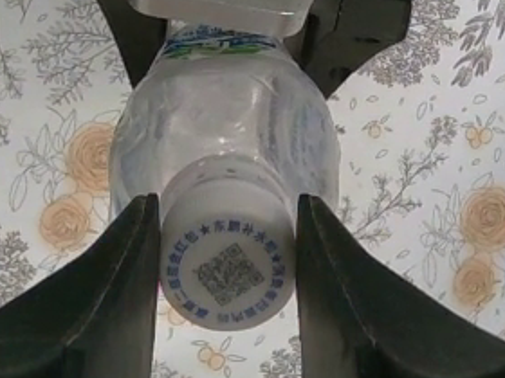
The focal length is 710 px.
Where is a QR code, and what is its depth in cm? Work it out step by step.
Location: (229, 274)
Edge pixels: (208, 290), (249, 261)
Size in pixels = sqrt((249 - 208)^2 + (290 - 261)^2) = 50 px
Actual size ≈ 1.0 cm
Depth = focal length * actual size / size in pixels = 710 * 1.0 / 50 = 14.2 cm
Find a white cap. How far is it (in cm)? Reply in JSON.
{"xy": [226, 231], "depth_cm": 13.6}
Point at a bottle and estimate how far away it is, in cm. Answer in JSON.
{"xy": [226, 132], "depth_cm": 16.7}
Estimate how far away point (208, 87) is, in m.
0.175
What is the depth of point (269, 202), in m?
0.139
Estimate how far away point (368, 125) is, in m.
0.421
